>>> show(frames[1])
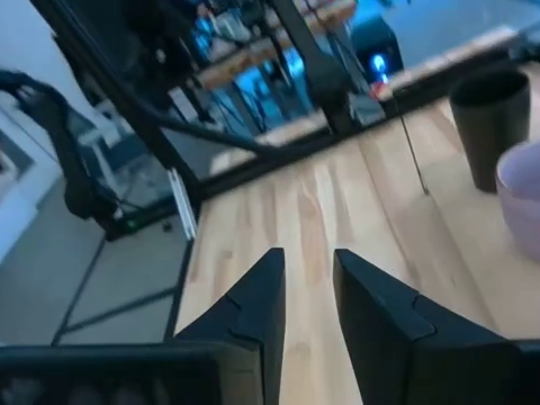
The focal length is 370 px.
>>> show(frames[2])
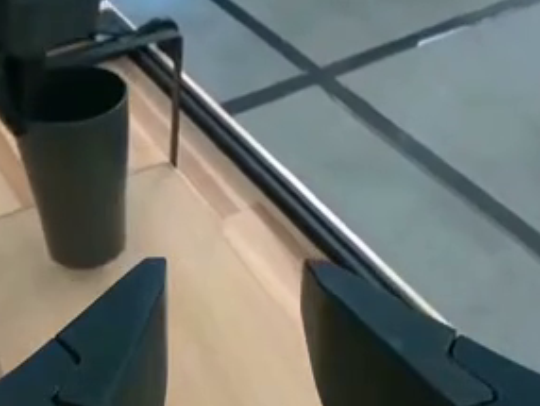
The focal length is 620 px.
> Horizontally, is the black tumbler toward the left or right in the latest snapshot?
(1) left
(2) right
(1) left
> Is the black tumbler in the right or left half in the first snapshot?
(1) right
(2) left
(1) right
